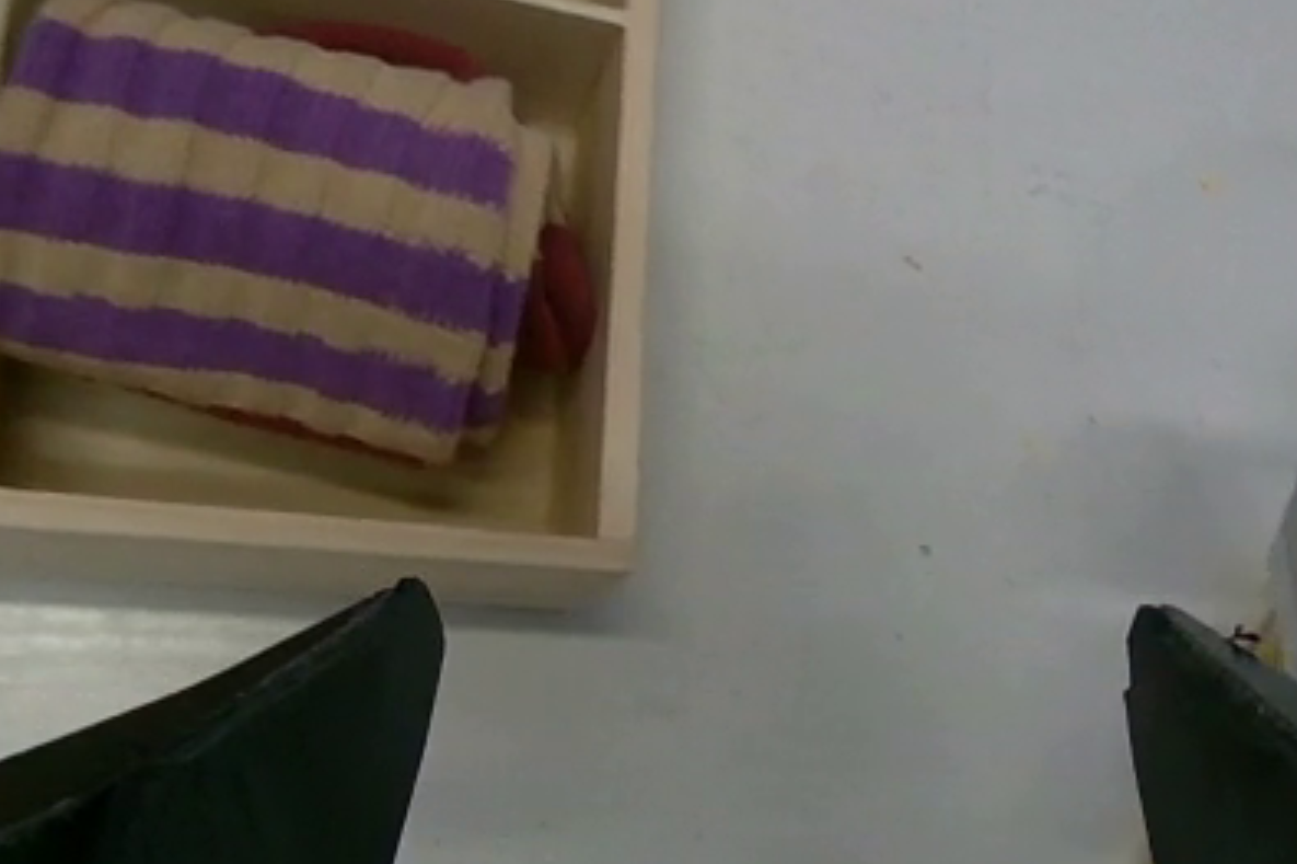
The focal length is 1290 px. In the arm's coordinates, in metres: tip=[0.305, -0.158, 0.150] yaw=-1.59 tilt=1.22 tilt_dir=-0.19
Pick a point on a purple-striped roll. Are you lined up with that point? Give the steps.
Purple-striped roll: pixel (244, 221)
Spot straight below the gripper: (522, 728)
Error right in the image: about -0.065 m
Error up in the image: about 0.073 m
Image right, in the arm's axes = (cos(yaw), sin(yaw)) = (cos(-1.59), sin(-1.59)) = (-0.019, -1.000)
Image up, in the arm's axes = (-sin(yaw), cos(yaw)) = (1.000, -0.019)
Move = error right * image right + error up * image up = -0.065 * (-0.019, -1.000) + 0.073 * (1.000, -0.019) = (0.074, 0.064) m
New position = tip + move = (0.305, -0.158) + (0.074, 0.064) = (0.379, -0.094) m
Length of the move = sqrt(0.074^2 + 0.064^2) = 0.098 m
Lined up (within 0.02 m)? 0.098 >= 0.02, so no
